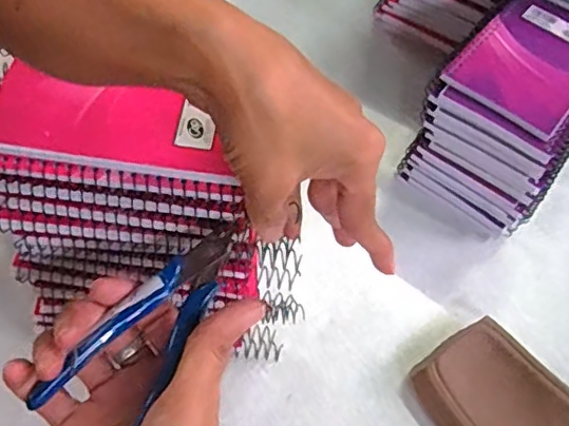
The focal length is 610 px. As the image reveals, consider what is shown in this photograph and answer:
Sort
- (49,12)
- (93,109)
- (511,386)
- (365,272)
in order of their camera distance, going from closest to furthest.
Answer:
(49,12) < (93,109) < (511,386) < (365,272)

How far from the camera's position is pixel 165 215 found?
309 mm

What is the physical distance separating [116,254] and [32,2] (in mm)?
160

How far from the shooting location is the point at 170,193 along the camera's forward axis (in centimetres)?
30.3

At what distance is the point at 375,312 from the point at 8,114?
0.881ft

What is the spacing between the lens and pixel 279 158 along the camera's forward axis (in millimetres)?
242

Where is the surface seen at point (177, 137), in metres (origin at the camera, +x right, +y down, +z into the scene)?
(-0.055, -0.039, 0.308)

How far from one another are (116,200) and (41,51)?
0.324 ft

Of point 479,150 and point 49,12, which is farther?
point 479,150

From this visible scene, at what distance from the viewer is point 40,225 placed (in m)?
0.315

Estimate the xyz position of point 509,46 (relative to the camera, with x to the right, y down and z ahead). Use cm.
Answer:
(16.2, -12.0, 44.2)

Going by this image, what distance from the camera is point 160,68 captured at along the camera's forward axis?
226 mm

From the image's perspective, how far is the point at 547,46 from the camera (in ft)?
1.481

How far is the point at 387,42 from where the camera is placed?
22.75 inches

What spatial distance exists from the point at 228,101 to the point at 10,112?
13.9 cm

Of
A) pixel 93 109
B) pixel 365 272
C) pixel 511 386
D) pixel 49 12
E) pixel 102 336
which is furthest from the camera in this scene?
pixel 365 272

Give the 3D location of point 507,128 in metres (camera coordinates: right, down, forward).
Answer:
(0.146, -0.056, 0.406)

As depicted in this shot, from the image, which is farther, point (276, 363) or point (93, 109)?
point (276, 363)

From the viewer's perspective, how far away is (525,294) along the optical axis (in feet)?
1.496

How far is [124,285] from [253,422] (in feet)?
0.468

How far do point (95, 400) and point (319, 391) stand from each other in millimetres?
157

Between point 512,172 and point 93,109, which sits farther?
point 512,172

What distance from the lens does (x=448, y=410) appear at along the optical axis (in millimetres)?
382
